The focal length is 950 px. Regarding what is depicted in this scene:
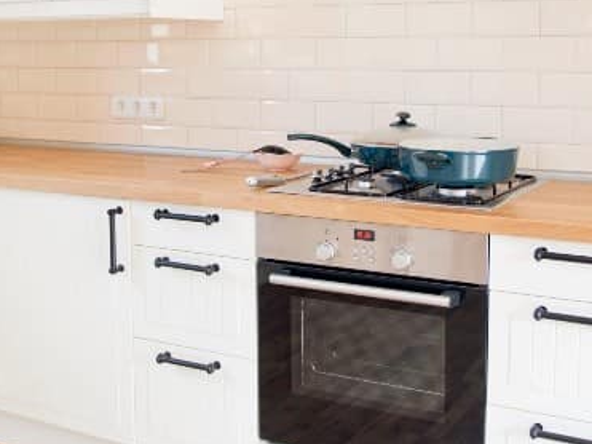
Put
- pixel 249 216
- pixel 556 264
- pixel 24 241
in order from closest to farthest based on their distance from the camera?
pixel 556 264
pixel 249 216
pixel 24 241

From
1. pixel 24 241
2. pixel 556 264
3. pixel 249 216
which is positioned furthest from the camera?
pixel 24 241

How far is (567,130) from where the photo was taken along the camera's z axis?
2767 mm

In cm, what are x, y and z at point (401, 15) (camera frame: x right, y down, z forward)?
(34, -66, 298)

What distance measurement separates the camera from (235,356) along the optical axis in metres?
2.70

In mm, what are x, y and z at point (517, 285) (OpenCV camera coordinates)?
(521, 146, 2248)

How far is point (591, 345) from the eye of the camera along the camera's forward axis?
2.19 meters

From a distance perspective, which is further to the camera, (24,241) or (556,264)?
(24,241)

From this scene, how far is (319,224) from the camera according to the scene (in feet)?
8.12

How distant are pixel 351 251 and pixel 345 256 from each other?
2cm

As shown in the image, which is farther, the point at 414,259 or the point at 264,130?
the point at 264,130

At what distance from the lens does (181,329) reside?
2.80 meters

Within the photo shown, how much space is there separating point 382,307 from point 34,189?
1.22 m

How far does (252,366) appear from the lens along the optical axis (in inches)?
105

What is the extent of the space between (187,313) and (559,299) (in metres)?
1.08

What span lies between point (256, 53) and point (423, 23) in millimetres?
635

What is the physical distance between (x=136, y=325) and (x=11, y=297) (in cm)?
51

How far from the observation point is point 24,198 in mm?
3027

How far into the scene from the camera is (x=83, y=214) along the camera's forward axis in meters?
2.92

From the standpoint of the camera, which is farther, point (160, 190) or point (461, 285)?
point (160, 190)

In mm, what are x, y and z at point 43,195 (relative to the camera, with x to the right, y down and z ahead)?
(-785, -84, 2987)

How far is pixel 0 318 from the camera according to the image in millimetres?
3154

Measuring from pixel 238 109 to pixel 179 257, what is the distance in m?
0.78
